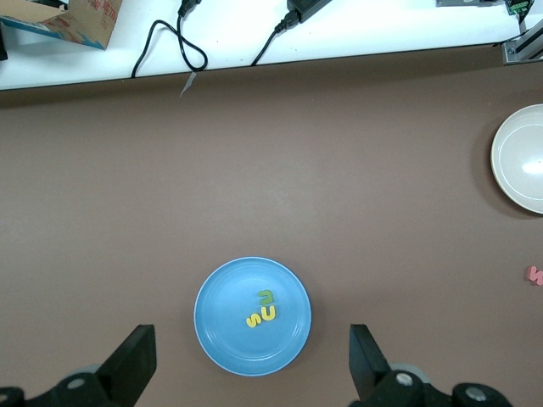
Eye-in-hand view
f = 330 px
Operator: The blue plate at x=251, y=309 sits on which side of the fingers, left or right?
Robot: Left.
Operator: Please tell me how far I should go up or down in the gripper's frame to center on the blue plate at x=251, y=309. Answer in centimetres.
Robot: 15.1 cm down.
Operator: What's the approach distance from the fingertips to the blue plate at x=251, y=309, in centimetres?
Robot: 39.7 cm.
